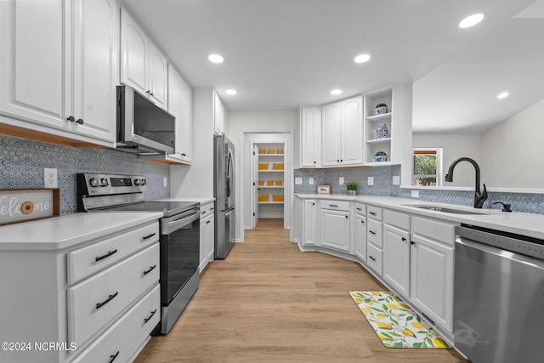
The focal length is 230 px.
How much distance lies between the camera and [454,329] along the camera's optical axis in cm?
146

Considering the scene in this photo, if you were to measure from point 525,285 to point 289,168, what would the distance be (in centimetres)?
348

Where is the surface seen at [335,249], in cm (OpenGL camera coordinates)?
(92, -99, -329)

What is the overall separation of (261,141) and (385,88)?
128 inches

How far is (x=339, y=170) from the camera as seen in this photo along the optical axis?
158 inches

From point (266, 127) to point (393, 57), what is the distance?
2.29 m

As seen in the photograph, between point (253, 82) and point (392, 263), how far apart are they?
103 inches

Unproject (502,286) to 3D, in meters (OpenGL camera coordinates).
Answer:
(1.18, -0.54, -1.16)

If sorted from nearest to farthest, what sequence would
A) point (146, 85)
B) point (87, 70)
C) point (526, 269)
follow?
point (526, 269) → point (87, 70) → point (146, 85)

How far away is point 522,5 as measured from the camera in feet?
5.42

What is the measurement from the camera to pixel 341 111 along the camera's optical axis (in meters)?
3.64

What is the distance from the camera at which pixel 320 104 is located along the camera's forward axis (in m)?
3.88

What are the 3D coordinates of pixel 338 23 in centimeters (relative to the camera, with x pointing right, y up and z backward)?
(55, 130, -186)

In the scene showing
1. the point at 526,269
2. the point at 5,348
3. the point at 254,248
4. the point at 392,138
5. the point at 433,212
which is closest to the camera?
the point at 5,348

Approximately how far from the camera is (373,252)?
2549 millimetres

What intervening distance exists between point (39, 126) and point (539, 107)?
2.97 metres

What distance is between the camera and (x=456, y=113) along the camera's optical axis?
7.75 ft

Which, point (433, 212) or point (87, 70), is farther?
point (433, 212)

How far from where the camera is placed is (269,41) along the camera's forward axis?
6.89 feet

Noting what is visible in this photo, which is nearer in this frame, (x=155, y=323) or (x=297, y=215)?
(x=155, y=323)

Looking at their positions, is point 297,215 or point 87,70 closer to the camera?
point 87,70

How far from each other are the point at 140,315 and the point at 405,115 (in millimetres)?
3477

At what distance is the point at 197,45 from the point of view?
7.14 feet
